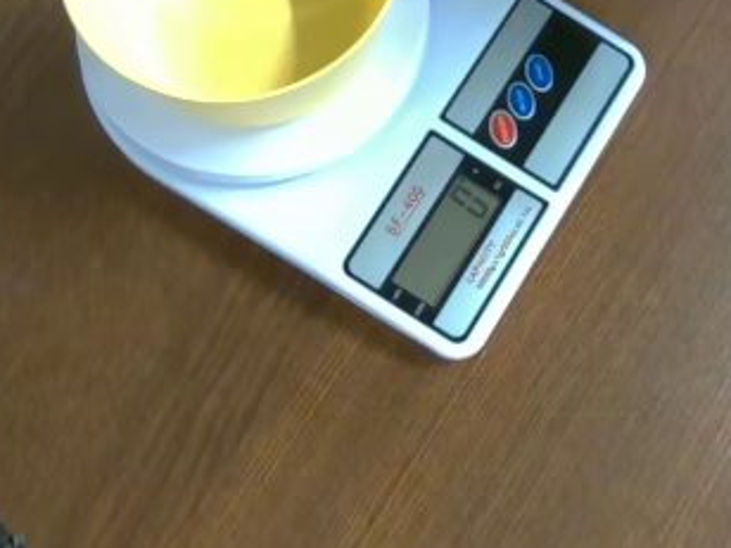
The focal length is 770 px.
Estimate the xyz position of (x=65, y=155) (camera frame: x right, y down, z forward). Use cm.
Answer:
(-13.1, -5.2, 34.5)

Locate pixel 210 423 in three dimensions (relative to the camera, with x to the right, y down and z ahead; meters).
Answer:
(-0.062, 0.060, 0.309)

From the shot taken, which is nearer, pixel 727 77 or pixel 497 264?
pixel 497 264

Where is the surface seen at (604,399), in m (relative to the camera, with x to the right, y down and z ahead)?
(0.094, 0.050, 0.299)

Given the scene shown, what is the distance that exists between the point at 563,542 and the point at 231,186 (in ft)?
0.620

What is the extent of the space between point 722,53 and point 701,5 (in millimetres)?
24

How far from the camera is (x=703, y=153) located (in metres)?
0.323

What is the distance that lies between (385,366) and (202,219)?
10.0 cm

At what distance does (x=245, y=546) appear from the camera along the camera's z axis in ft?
0.969

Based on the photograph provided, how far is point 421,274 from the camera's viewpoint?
0.980ft

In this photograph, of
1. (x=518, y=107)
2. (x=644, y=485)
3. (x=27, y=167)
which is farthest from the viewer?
(x=27, y=167)

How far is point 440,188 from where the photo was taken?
0.306m

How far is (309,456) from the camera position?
0.992 ft

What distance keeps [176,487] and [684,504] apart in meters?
0.198

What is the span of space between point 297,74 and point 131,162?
91 millimetres

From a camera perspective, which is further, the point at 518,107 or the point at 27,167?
the point at 27,167

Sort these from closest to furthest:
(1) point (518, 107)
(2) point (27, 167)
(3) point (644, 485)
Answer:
(3) point (644, 485) → (1) point (518, 107) → (2) point (27, 167)

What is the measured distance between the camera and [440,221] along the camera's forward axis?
303 mm

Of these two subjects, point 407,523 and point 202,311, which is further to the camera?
point 202,311

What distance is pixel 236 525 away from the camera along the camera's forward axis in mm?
298

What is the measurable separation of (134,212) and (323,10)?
0.116 m

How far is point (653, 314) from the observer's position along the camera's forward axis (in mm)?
307

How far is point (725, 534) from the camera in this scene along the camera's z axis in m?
0.282
